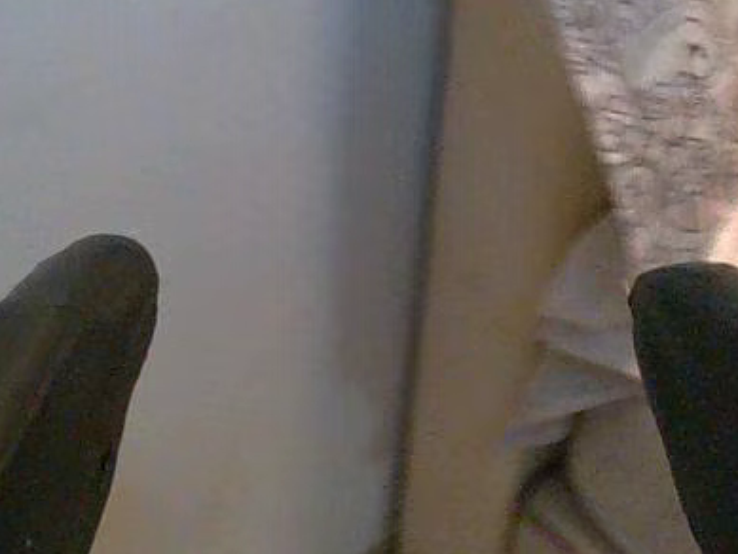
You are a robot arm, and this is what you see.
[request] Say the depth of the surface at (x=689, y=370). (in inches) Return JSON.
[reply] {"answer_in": 3.5}
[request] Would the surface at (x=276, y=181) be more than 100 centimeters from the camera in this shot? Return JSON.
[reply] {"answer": false}
